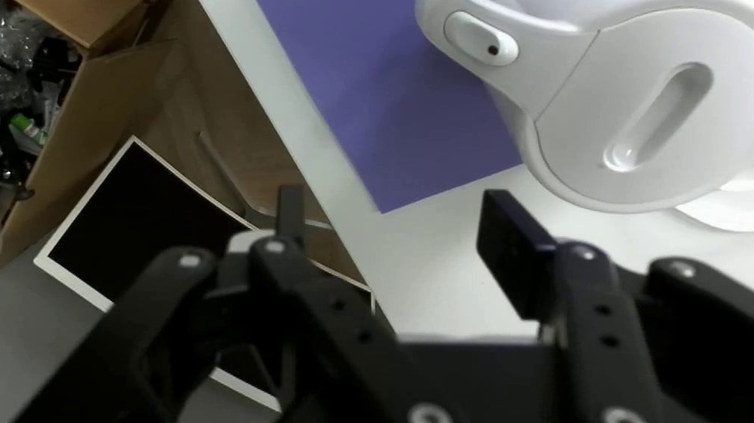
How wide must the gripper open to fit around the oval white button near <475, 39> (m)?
0.017 m, roughly.

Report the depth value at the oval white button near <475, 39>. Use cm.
It's about 26.6 cm away.

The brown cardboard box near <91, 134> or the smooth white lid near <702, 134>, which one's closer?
The smooth white lid is nearer.

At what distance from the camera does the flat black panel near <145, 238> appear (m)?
Looks like 1.115 m.

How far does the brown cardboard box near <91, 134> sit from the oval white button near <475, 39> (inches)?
I get 33.6 in.

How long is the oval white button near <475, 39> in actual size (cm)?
3.9 cm, roughly.

